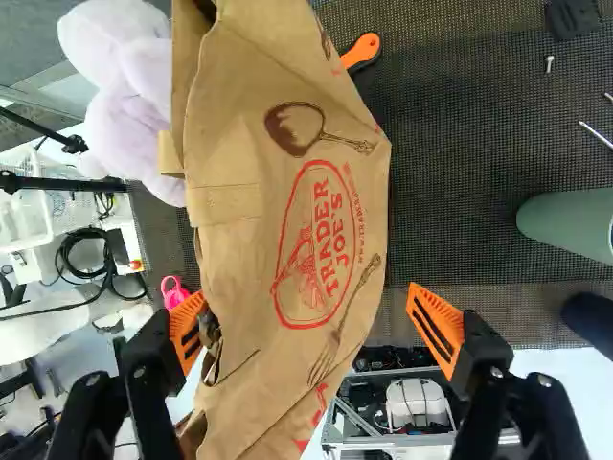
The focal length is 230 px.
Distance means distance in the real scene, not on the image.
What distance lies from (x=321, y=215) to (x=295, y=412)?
20.3 centimetres

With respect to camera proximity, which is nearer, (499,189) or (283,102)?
(283,102)

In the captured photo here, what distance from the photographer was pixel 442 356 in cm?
13.0

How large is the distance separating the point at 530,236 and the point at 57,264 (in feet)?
3.930

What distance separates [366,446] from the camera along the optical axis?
0.578 metres

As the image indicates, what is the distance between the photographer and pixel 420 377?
0.775 metres

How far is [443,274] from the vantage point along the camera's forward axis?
1.357 ft

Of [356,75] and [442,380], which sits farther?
[442,380]

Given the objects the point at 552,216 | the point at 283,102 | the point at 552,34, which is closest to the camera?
the point at 283,102

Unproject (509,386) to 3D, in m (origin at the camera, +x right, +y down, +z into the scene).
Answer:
(0.086, 0.065, 0.100)

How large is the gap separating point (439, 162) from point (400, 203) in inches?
3.59

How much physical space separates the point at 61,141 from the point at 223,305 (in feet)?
3.281

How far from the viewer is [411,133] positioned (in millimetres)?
388

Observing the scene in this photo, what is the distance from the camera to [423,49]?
364 mm

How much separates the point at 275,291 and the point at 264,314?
0.021 m

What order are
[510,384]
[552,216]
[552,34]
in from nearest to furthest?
1. [510,384]
2. [552,216]
3. [552,34]

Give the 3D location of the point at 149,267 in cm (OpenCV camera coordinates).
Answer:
(-40.0, 6.4, 54.1)

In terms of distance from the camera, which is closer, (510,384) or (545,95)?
(510,384)

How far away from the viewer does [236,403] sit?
175 millimetres

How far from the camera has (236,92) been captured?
13.0cm

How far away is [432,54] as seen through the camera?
1.189 feet

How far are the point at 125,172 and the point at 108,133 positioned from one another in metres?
0.060

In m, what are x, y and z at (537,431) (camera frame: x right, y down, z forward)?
(0.087, 0.075, 0.085)
